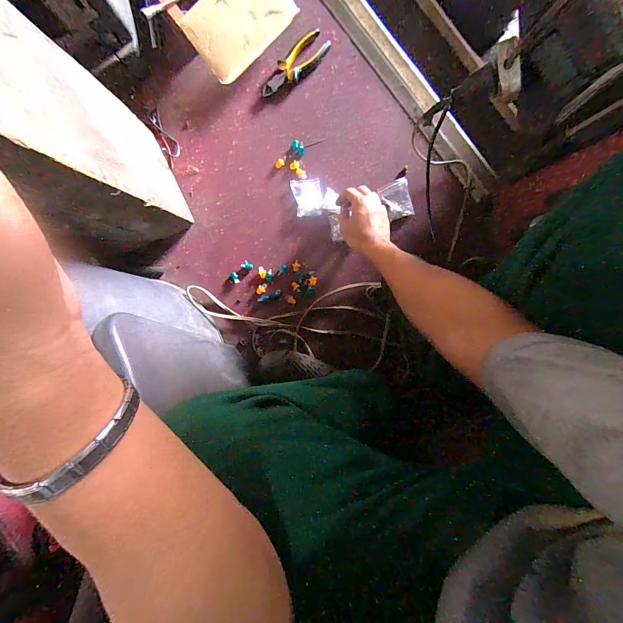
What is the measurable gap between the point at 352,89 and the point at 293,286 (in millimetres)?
412

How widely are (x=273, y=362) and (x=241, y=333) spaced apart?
0.091 m

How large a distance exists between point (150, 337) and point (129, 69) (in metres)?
0.513

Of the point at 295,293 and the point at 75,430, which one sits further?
the point at 295,293

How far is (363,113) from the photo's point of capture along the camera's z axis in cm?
64.4

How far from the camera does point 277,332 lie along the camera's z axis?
67.3 centimetres

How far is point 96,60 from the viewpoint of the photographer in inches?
21.06

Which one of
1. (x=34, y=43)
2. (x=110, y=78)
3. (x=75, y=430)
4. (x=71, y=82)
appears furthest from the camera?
(x=110, y=78)

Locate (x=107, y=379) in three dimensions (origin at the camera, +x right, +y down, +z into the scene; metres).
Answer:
(-0.088, 0.029, 0.138)

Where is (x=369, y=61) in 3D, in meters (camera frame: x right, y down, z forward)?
(0.115, -0.492, 0.628)

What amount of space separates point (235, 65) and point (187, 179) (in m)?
0.229

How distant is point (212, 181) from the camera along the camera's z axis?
660mm

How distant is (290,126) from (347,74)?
0.491ft

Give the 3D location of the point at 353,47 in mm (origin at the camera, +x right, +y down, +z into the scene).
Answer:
(83, -518, 626)

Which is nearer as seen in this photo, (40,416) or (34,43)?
(40,416)

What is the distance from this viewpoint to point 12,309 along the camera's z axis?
95 millimetres

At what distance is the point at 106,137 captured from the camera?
1.386ft

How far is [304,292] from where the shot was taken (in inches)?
26.16

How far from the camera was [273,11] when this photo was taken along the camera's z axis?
587mm

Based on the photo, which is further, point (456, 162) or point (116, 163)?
point (456, 162)

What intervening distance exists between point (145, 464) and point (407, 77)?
76.2 cm

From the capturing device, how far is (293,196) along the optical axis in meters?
0.649

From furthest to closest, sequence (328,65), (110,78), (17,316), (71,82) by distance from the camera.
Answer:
1. (328,65)
2. (110,78)
3. (71,82)
4. (17,316)
